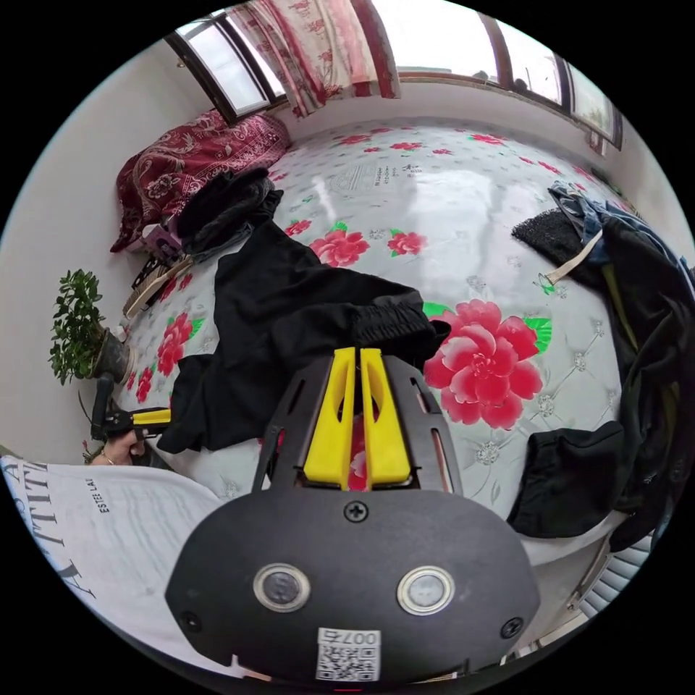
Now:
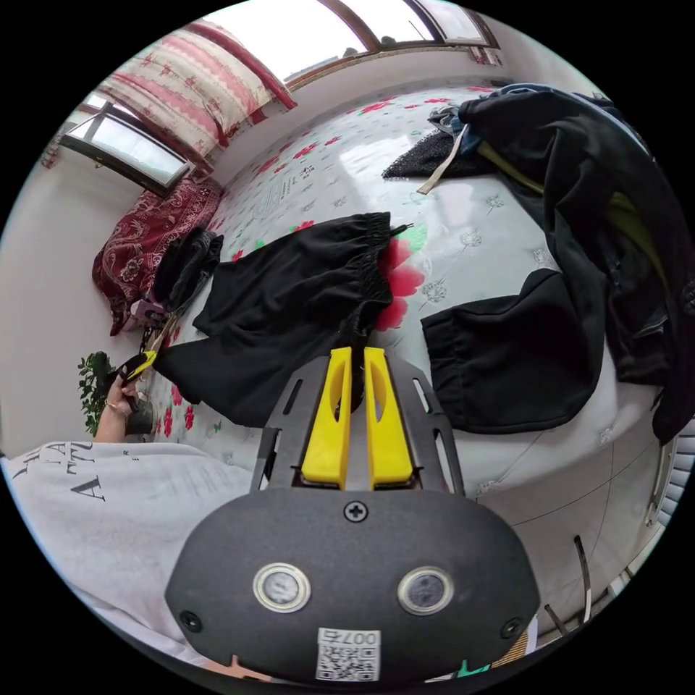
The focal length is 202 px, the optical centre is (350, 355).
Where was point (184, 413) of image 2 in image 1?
[170, 390]
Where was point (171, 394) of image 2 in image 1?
[158, 353]
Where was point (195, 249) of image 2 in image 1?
[251, 193]
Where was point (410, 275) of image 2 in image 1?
[531, 376]
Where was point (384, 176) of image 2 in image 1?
[513, 233]
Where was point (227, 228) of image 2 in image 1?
[290, 186]
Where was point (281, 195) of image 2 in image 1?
[376, 182]
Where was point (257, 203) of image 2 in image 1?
[338, 175]
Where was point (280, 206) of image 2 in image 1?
[374, 194]
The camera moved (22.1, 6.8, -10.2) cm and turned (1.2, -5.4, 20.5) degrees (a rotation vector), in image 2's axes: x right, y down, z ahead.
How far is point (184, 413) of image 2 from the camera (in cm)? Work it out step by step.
In image 1: (170, 390)
Lens distortion: too large to triangulate
Depth ≈ 62.2 cm
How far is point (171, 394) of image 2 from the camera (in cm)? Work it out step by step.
In image 1: (158, 353)
Lens distortion: too large to triangulate
Depth ≈ 74.3 cm
